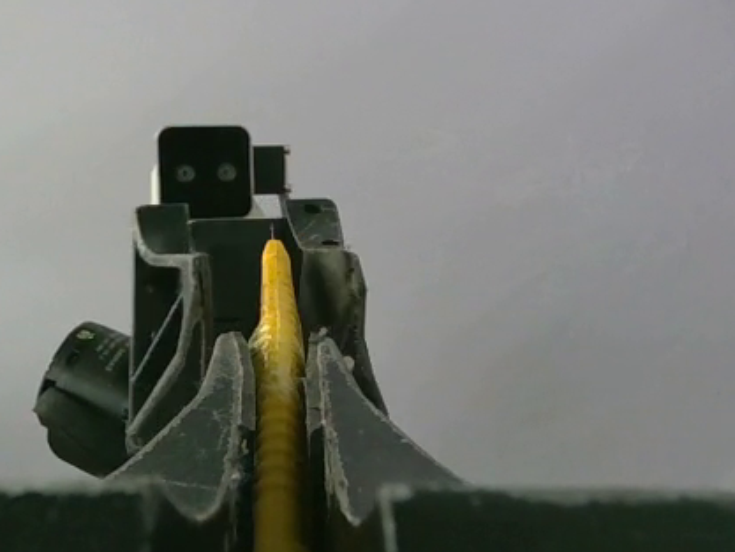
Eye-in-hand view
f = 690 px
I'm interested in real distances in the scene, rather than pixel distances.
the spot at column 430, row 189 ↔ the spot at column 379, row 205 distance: 2.1 in
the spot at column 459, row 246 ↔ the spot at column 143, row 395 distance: 21.0 in
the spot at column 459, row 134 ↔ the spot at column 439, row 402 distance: 11.2 in
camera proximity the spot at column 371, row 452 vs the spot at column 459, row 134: the spot at column 371, row 452
